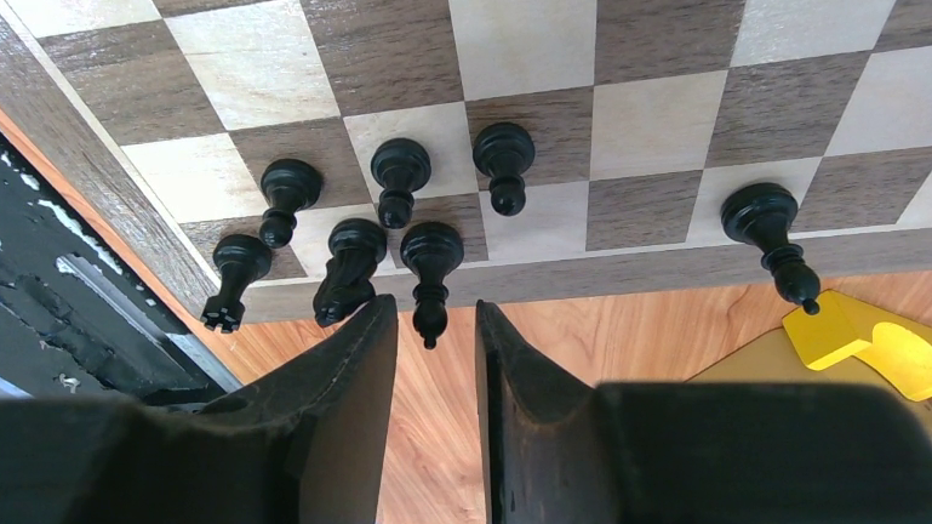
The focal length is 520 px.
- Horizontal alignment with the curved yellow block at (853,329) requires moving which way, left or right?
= right
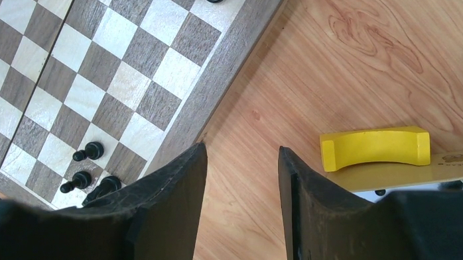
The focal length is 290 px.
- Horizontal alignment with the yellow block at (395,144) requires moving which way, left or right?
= right
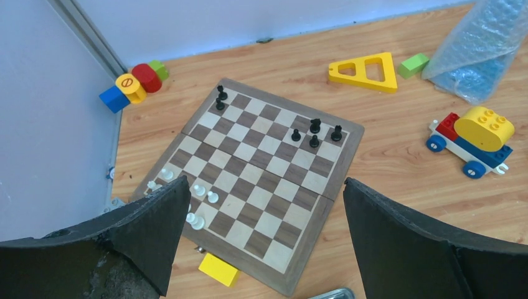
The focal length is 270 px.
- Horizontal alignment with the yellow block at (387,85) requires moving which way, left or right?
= right
